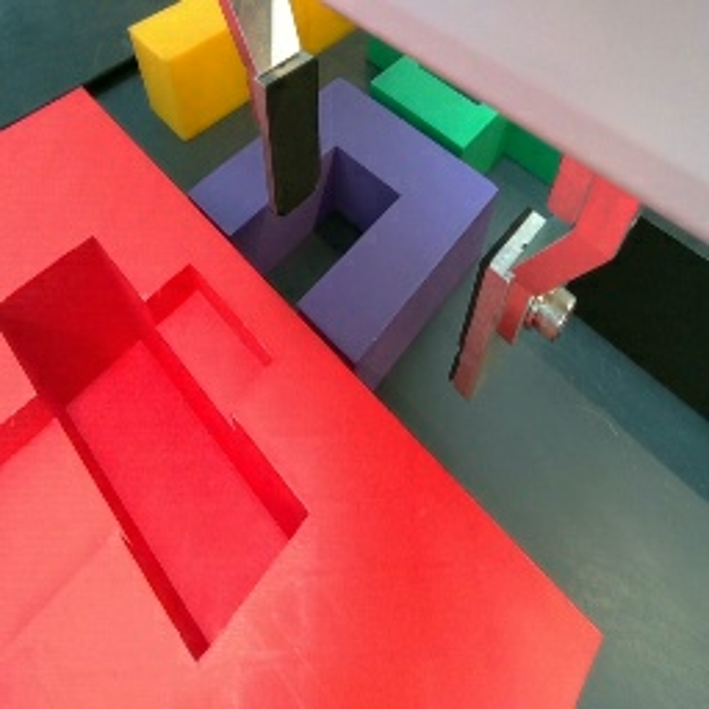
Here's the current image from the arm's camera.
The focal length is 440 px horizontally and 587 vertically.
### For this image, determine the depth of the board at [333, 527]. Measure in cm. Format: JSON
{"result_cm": 10.5}

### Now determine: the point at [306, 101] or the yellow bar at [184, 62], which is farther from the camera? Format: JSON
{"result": "yellow bar at [184, 62]"}

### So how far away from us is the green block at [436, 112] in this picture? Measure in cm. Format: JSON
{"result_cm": 22.1}

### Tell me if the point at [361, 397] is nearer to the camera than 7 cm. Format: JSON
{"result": false}

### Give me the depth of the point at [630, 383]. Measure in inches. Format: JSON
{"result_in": 7.4}

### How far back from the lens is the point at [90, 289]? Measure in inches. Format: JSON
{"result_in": 6.0}

